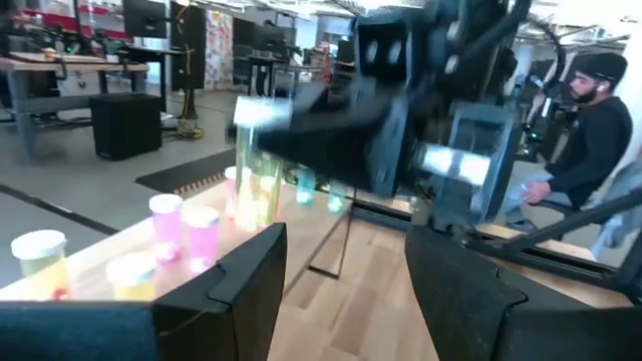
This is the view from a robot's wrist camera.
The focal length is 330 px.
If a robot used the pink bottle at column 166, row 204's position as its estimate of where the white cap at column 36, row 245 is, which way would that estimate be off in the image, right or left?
Right.

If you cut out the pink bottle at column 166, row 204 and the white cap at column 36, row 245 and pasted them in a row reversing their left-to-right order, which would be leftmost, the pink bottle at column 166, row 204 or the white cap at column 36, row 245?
The pink bottle.

